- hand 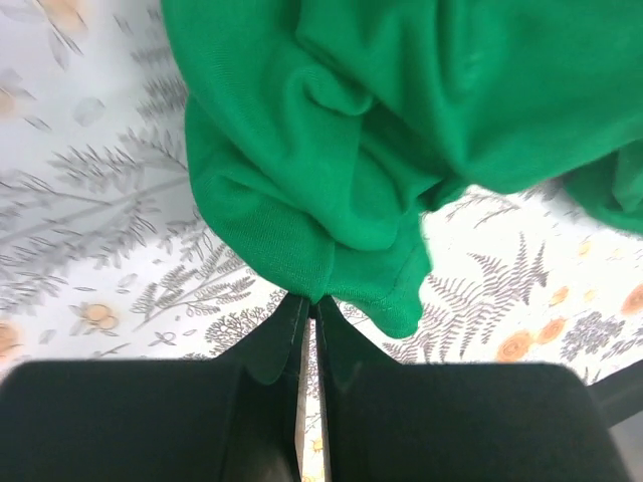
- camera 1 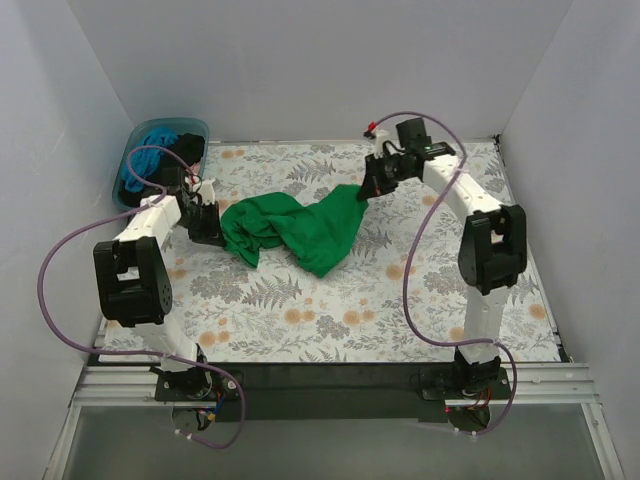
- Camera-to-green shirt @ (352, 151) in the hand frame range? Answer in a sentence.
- The distance between the lens and the green shirt @ (352, 151) in the hand frame is 14.2 cm.
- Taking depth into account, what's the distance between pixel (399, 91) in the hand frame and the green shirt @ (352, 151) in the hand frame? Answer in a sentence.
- The Euclidean distance from pixel (399, 91) in the hand frame to the green shirt @ (352, 151) in the hand frame measures 2.7 cm.
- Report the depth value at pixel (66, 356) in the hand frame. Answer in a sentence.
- From the lens, pixel (66, 356) in the hand frame is about 19.0 cm away.
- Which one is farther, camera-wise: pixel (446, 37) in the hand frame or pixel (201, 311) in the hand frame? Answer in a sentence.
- Between pixel (446, 37) in the hand frame and pixel (201, 311) in the hand frame, the object deeper in the scene is pixel (201, 311) in the hand frame.
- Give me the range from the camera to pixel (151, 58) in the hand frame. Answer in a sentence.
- Judging by eye, pixel (151, 58) in the hand frame is 14.6 cm from the camera.
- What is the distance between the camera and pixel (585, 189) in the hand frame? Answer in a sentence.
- The camera is separated from pixel (585, 189) in the hand frame by 24.2 cm.
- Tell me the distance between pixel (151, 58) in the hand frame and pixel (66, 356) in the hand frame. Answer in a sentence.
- The vector from pixel (151, 58) in the hand frame to pixel (66, 356) in the hand frame has a length of 14.4 cm.
